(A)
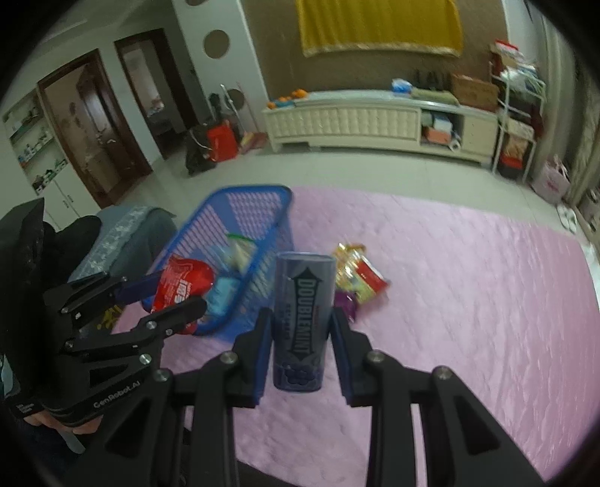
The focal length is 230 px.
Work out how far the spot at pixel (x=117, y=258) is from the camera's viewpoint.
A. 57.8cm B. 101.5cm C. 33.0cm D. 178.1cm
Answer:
A
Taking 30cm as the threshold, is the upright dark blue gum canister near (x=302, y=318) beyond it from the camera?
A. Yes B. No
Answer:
B
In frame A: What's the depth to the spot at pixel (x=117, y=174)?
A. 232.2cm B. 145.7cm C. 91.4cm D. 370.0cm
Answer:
A
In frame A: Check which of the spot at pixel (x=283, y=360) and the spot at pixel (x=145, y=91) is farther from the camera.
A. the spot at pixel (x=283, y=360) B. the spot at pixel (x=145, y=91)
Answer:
B
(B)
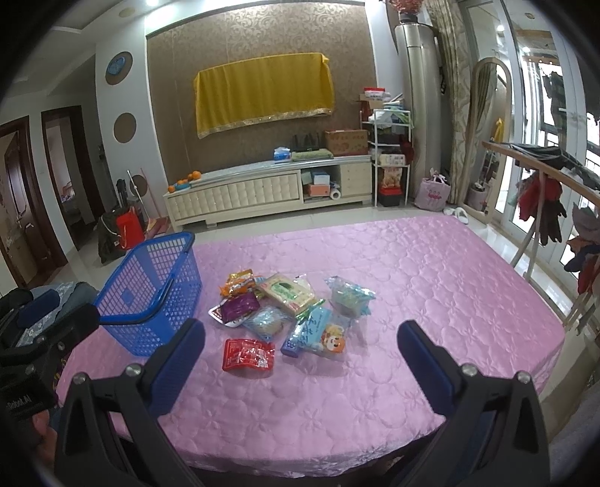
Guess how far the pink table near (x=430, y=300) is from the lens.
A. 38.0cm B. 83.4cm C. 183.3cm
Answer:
A
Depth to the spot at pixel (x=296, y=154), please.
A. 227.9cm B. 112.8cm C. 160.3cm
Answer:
C
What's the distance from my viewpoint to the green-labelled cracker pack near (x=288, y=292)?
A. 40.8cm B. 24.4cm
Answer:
A
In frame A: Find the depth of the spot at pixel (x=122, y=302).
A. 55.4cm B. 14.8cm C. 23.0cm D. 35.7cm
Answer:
B
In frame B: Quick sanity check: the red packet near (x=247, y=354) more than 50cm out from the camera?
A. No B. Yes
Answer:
A
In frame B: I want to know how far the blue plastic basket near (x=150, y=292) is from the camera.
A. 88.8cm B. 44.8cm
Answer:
B
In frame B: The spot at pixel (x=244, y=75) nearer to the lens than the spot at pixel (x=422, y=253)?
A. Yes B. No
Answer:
B
